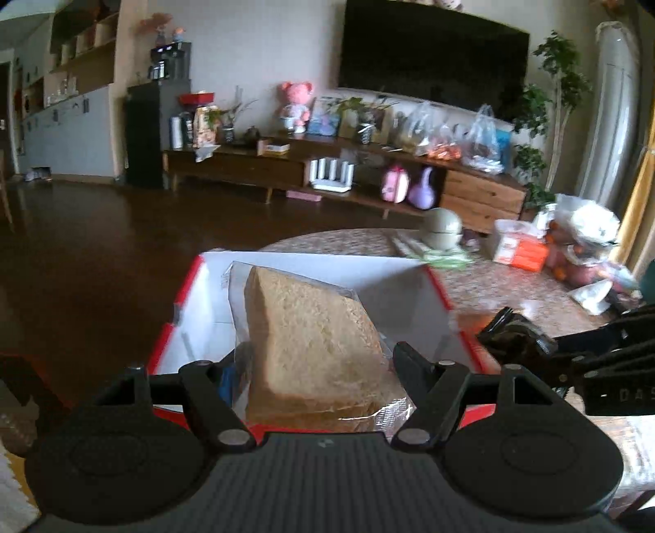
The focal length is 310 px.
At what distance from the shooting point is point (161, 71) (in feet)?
5.867

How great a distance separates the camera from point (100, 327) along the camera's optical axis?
1.051 meters

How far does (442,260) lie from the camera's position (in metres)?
0.592

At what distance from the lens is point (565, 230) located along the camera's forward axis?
0.556 metres

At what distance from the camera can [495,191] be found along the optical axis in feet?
5.038

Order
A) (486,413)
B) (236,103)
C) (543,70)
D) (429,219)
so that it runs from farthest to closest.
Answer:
(236,103) > (543,70) > (429,219) > (486,413)

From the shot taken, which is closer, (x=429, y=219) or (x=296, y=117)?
(x=429, y=219)

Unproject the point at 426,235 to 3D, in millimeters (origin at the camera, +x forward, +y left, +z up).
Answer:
(614, -212, 78)

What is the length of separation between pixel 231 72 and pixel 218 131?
495 mm

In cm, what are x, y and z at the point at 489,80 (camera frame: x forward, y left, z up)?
(140.6, -100.8, 117.7)

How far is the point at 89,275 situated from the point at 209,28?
2022 millimetres

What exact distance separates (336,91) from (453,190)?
3.327ft

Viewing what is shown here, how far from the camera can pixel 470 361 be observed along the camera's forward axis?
9.79 inches

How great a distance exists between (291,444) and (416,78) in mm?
2032

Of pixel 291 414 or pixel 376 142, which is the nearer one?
pixel 291 414

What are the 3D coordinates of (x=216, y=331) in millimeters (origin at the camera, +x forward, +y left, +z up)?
(384, 143, -77)

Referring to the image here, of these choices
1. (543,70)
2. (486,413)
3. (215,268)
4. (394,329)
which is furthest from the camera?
(543,70)

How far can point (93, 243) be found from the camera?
5.102 feet

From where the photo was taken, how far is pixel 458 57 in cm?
139.8

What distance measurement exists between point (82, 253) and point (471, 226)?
93.97 inches

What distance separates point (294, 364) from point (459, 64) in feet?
6.642

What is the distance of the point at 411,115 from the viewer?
1556 mm

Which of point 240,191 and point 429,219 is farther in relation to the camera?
point 240,191
